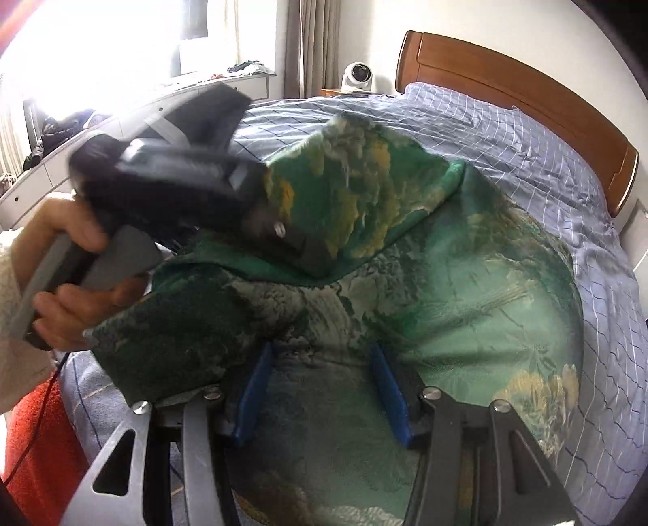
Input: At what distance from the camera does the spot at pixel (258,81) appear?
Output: 148 centimeters, roughly.
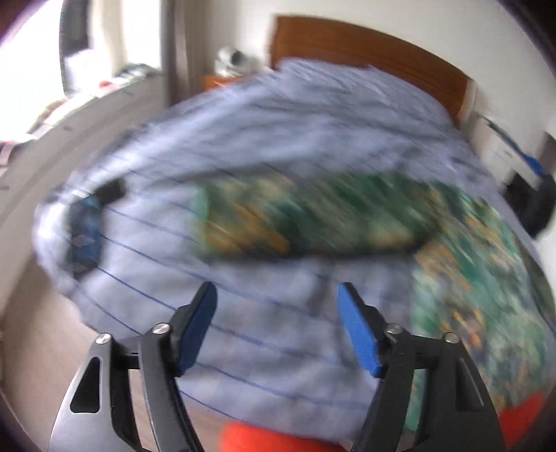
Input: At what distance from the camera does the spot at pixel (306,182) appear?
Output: 35 centimeters, roughly.
